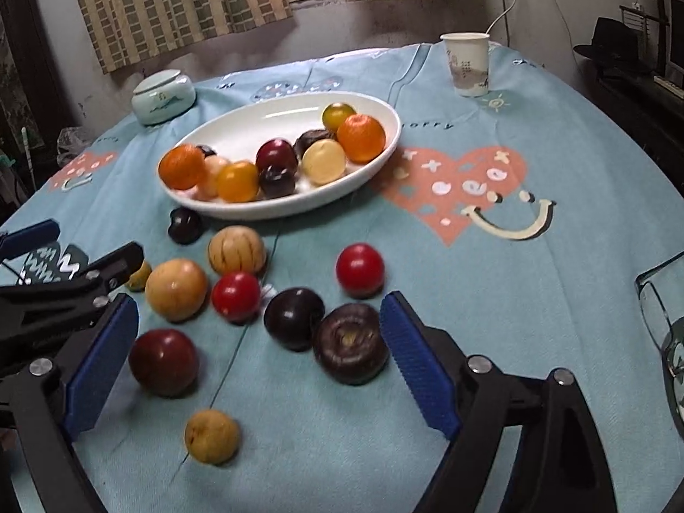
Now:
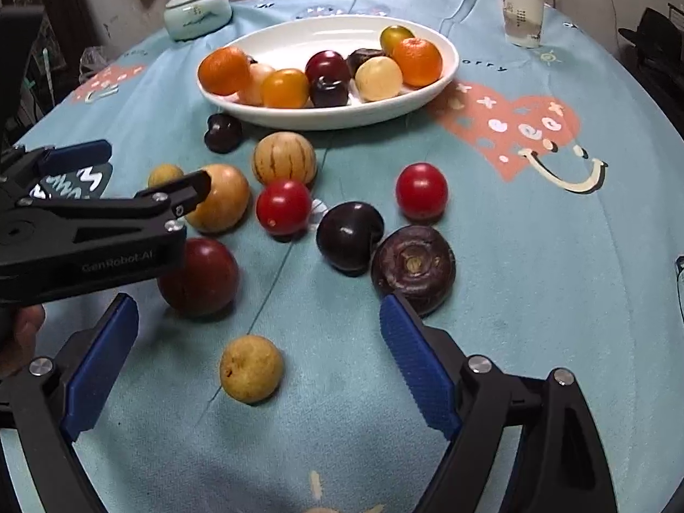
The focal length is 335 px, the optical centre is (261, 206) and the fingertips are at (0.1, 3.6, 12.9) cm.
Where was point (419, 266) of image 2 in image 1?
[353, 340]
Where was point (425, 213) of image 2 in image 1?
[363, 290]
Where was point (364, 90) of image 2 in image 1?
[310, 174]
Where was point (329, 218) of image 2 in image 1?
[273, 305]
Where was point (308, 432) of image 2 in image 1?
[266, 486]
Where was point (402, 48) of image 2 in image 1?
[345, 128]
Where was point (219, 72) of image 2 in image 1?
[177, 170]
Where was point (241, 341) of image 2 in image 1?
[200, 413]
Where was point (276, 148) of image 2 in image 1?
[226, 243]
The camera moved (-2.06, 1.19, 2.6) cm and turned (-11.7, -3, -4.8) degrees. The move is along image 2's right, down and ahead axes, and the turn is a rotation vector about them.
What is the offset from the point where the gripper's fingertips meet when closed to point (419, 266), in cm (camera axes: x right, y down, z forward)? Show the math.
Match in image 1: (353, 340)
Lens distortion: too large to triangulate
Depth ≈ 13.6 cm
Right of the camera ≈ 7.0 cm
Down from the camera ≈ 2.7 cm
Offset = (right, down, depth) - fingertips = (7.0, 2.7, 13.6) - (0.1, 3.6, 12.9) = (6.9, -0.9, 0.7) cm
Would closing now pinch that exact spot? no
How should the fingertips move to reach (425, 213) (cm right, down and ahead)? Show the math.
Match in image 1: (363, 290)
Lens distortion: too large to triangulate
Depth ≈ 16.4 cm
Right of the camera ≈ 8.8 cm
Down from the camera ≈ 0.4 cm
Offset = (right, down, depth) - fingertips = (8.8, 0.4, 16.4) - (0.1, 3.6, 12.9) = (8.7, -3.2, 3.5) cm
Would closing now pinch that exact spot? no
